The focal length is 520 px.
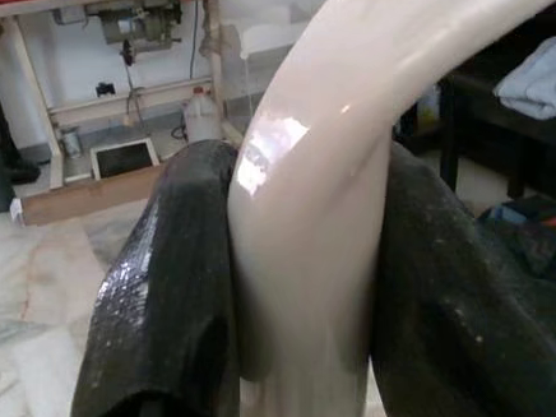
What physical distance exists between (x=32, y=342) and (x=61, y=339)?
2.84 inches

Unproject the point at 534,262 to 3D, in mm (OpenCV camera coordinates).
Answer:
(450, 92, 960)

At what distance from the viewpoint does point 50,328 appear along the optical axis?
1240 mm

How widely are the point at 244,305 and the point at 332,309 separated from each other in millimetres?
12

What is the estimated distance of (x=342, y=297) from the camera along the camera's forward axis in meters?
0.068

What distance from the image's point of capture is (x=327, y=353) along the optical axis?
7.3 centimetres

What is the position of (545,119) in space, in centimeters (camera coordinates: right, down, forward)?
(53.2, -18.1, 107.0)

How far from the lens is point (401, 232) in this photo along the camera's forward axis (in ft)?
0.217

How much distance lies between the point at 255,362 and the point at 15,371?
49.51 inches

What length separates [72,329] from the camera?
48.43 inches

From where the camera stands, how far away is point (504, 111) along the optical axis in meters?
1.171

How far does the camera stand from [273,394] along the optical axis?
2.96 inches

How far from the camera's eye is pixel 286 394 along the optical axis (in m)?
0.075

